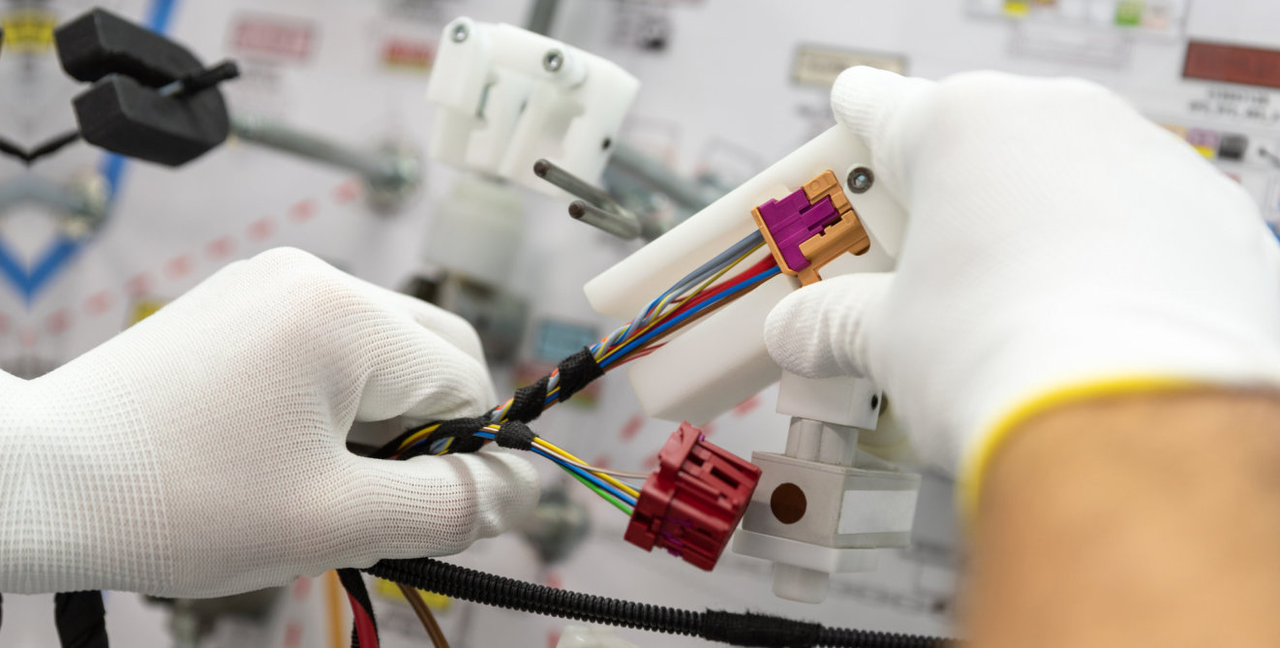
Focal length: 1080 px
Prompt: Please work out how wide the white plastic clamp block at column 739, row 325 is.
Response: I'd say 5.0 centimetres.

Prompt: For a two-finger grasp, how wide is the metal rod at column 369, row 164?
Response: Looks like 1.0 centimetres.

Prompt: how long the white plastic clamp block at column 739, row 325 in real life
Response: It measures roughly 9.4 centimetres.

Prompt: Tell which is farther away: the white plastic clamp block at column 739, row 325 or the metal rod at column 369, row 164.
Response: That's the metal rod.

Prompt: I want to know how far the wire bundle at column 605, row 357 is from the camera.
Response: About 29.9 centimetres.

